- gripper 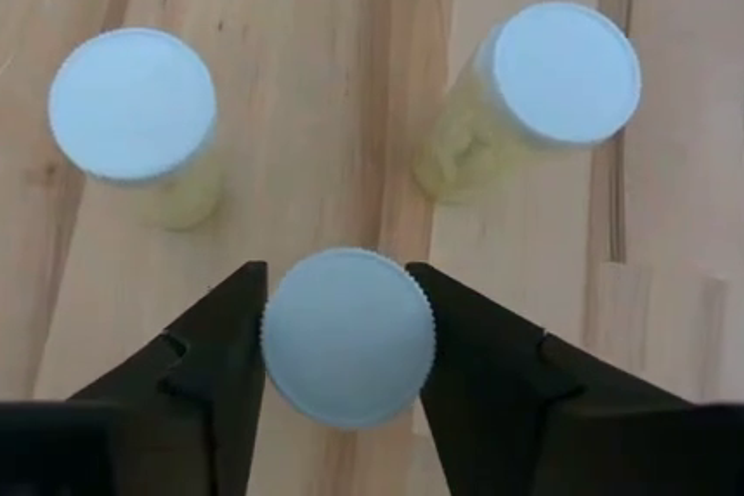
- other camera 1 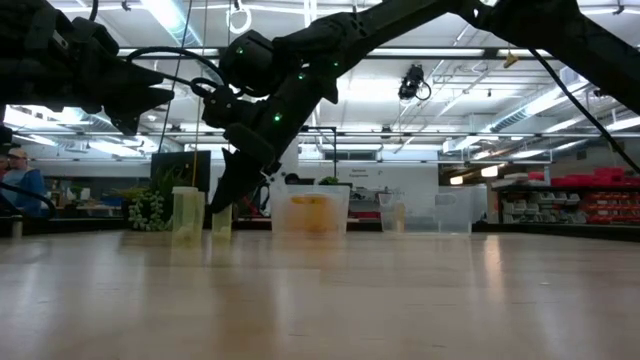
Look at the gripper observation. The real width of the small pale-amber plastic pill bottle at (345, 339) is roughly 26 mm.
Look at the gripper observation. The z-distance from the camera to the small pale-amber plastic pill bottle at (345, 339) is 82 mm.
